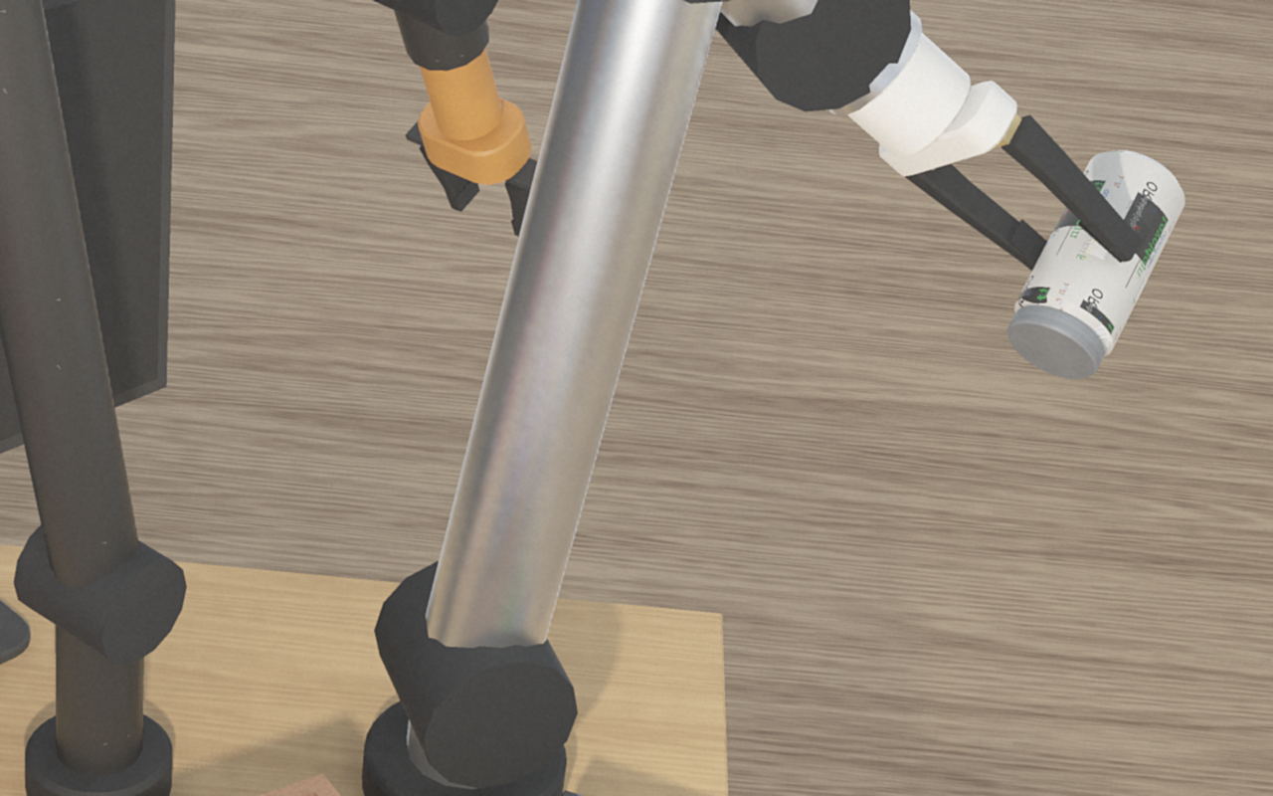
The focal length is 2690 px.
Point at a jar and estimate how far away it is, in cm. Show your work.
Location: (1089, 279)
Endpoints: (1041, 369), (1149, 157)
Apparent size = √((1149 − 1041)² + (369 − 157)²) = 238 px
True size ≈ 15.5 cm
Depth = focal length × true size / apparent size = 2690 × 15.5 / 238 = 175.2 cm
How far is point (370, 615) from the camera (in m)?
1.956
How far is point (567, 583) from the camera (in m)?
3.235
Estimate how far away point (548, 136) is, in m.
1.553
